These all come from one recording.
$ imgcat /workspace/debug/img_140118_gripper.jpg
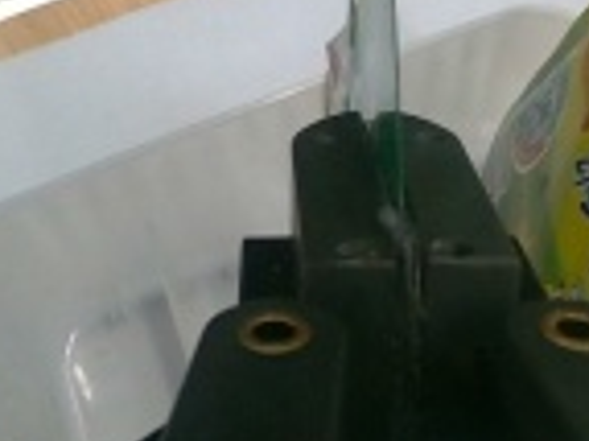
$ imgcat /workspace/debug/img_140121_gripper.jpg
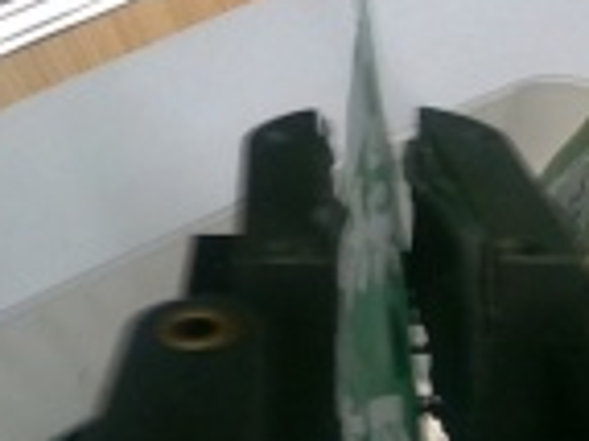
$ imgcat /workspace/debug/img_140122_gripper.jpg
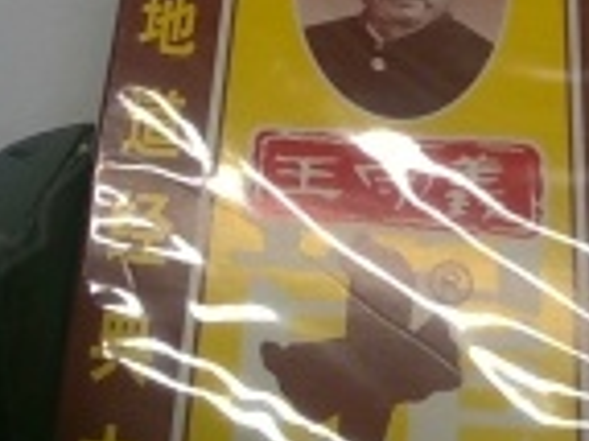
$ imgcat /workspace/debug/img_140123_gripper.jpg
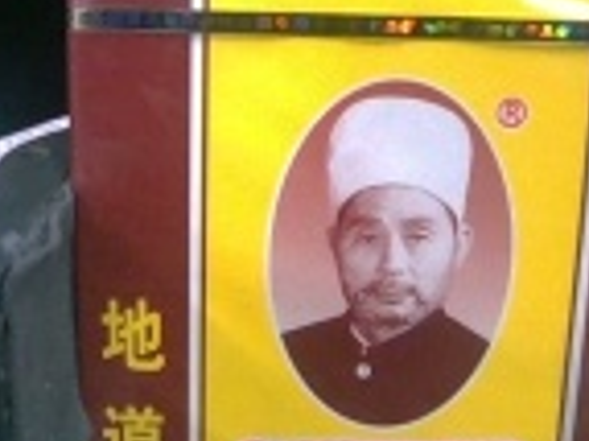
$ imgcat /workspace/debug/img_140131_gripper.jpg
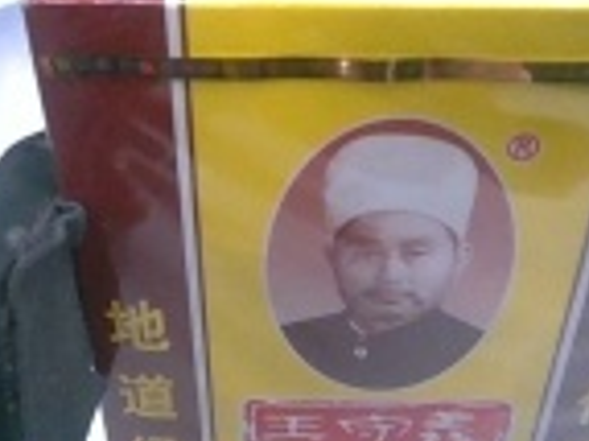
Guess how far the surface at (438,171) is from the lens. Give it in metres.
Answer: 0.077
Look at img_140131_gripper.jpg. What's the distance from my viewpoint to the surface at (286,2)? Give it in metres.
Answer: 0.068
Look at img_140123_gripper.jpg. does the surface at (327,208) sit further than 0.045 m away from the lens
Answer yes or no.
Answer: yes
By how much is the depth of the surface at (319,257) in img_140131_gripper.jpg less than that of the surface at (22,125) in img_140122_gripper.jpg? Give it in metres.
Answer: 0.032
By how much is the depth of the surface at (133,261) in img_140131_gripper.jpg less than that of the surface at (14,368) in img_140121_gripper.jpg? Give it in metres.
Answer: 0.167
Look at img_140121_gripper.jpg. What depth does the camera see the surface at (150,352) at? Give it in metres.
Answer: 0.070
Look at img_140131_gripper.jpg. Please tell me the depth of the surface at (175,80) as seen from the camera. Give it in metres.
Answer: 0.073
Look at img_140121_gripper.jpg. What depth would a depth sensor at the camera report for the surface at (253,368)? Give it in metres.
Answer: 0.068
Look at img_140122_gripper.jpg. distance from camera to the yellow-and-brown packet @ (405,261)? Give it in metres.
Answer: 0.081
